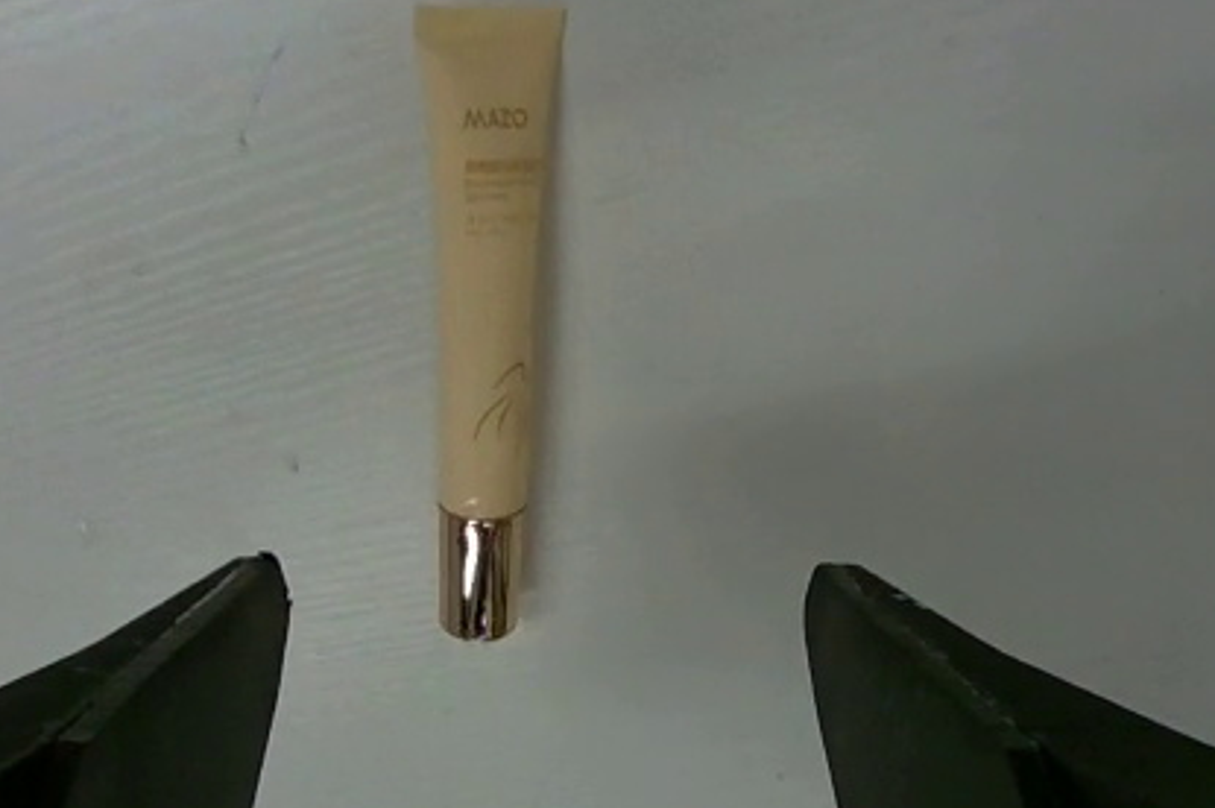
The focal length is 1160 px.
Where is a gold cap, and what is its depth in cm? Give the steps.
Position in the image: (481, 548)
Edges: (440, 574), (519, 577)
Size in the image = sqrt((519 - 440)**2 + (577 - 574)**2) = 79 px
Physical size ~ 1.6 cm
Distance = focal length * physical size / size in the image = 1160 * 1.6 / 79 = 23.5 cm
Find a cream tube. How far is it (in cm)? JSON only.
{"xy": [487, 57], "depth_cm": 20.5}
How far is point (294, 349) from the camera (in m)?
0.238
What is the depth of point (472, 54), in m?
0.204
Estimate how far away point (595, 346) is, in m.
0.232
